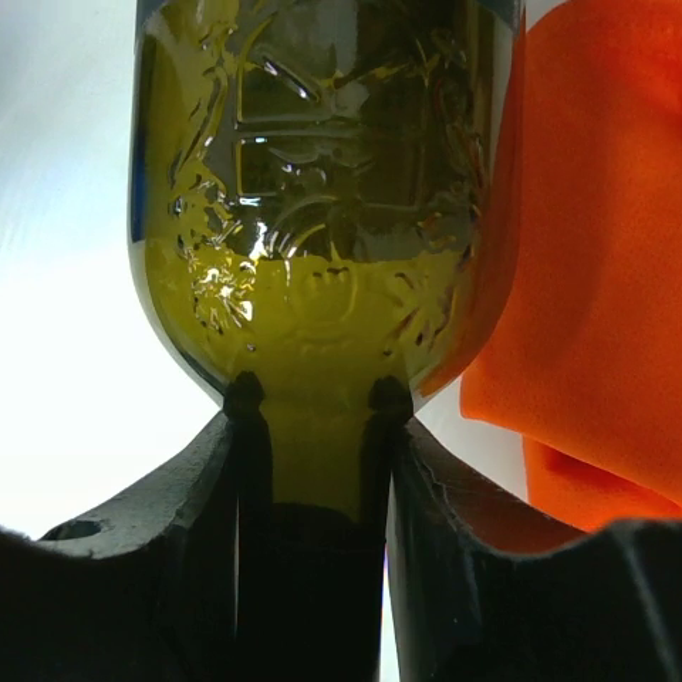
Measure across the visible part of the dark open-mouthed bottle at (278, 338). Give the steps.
Actual size: about 5.4 cm
Endpoints: (161, 336), (481, 342)
Apparent size = sqrt((481 - 161)^2 + (342 - 336)^2) = 320 px
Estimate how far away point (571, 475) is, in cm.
18.8
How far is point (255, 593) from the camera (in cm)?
10.2
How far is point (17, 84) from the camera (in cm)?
23.9
